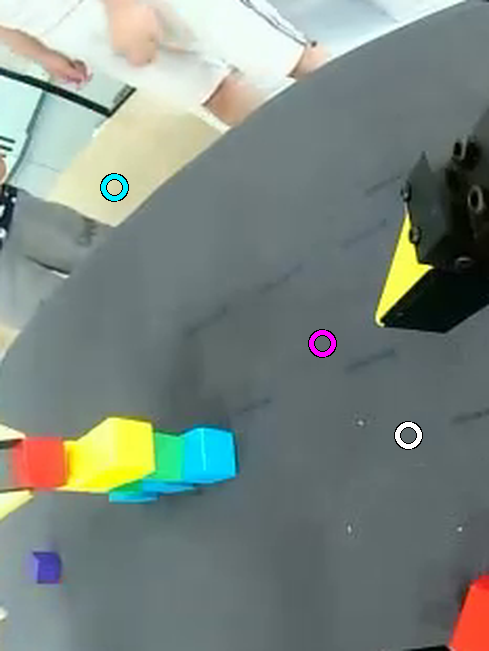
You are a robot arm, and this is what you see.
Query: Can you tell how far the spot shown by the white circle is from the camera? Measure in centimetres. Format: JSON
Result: {"result_cm": 21.2}
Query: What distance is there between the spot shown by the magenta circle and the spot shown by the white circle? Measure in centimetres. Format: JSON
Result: {"result_cm": 8.1}
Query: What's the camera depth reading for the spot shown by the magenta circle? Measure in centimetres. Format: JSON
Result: {"result_cm": 26.9}
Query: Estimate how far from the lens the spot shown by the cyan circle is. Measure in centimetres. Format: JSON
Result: {"result_cm": 255.9}
